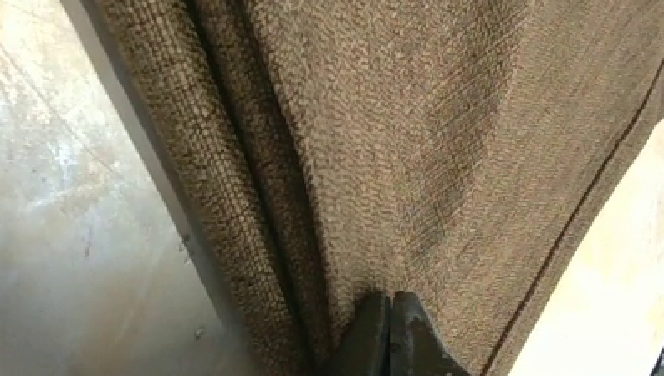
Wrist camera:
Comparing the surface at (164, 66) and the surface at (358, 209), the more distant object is the surface at (358, 209).
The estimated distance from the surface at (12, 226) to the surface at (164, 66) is 2.8 centimeters.
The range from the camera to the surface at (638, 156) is 26.8 centimeters.
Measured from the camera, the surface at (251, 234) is 11.7 centimeters away.
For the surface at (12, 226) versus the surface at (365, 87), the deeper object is the surface at (365, 87).
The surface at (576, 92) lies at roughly 20.6 centimeters from the camera.
